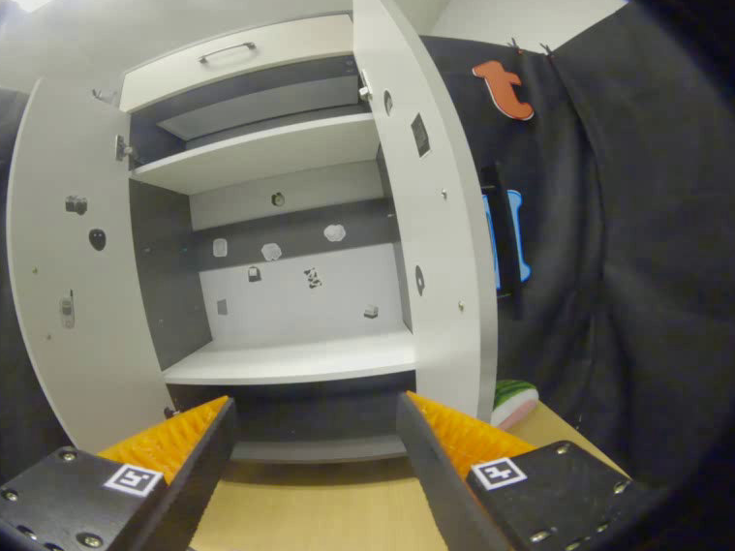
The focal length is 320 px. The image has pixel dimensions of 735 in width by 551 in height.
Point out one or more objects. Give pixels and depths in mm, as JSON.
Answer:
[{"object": "white cabinet", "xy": [272, 207], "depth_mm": 681}]

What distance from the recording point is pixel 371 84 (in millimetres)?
390

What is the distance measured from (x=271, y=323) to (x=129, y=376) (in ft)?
1.279

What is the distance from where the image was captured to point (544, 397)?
0.942 m

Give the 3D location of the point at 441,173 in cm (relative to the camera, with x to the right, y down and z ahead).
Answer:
(6.2, -9.2, 23.7)

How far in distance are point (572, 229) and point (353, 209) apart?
0.735 meters

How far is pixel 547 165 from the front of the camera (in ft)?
2.702

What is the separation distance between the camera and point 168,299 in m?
0.525

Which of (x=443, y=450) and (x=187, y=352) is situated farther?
(x=187, y=352)

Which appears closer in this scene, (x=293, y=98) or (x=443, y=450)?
(x=443, y=450)

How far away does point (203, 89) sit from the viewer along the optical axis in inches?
16.63

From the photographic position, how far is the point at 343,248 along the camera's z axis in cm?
70.5

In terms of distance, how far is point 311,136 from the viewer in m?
0.461

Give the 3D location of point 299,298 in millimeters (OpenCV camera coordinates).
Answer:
(-158, 63, 715)

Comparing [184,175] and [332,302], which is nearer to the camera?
[184,175]

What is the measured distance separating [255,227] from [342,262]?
227 mm

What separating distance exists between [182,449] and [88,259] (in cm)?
40.5

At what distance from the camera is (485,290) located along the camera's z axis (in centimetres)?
21.3
